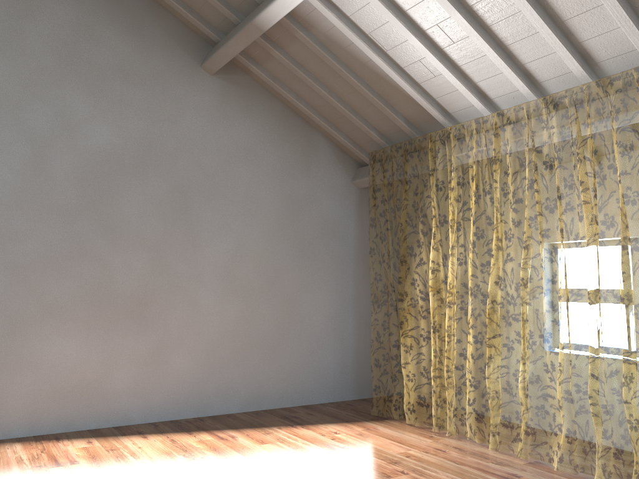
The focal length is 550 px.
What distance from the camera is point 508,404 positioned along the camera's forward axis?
12563 millimetres

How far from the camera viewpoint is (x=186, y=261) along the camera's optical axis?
5.03m

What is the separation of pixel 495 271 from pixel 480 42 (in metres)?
17.8

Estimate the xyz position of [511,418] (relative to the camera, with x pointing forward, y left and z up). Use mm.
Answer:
(12471, -4324, -4043)

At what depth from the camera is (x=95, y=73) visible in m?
4.71

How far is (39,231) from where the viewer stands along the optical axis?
4.39m

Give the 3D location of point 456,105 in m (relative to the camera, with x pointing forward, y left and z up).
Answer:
(4.65, -1.15, 1.13)

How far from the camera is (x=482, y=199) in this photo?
44.5 feet

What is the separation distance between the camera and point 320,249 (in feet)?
19.2

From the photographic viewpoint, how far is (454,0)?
367cm

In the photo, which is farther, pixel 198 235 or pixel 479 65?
pixel 198 235

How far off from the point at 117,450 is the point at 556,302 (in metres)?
10.5

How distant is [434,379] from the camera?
70.3ft

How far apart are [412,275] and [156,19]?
11.7 metres

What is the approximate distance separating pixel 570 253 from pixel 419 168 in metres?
4.74

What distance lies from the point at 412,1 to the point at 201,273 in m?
2.91

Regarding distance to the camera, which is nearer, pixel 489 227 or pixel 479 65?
pixel 479 65

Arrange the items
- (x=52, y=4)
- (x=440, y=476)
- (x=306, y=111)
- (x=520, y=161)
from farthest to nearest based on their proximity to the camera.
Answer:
1. (x=520, y=161)
2. (x=306, y=111)
3. (x=52, y=4)
4. (x=440, y=476)

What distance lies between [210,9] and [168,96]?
0.85 meters

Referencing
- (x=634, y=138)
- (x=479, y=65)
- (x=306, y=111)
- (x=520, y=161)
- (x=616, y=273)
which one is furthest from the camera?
(x=520, y=161)

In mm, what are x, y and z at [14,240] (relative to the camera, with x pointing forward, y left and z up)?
(4288, 2362, -7)

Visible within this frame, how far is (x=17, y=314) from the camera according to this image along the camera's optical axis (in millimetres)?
4264

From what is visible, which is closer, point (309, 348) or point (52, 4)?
point (52, 4)
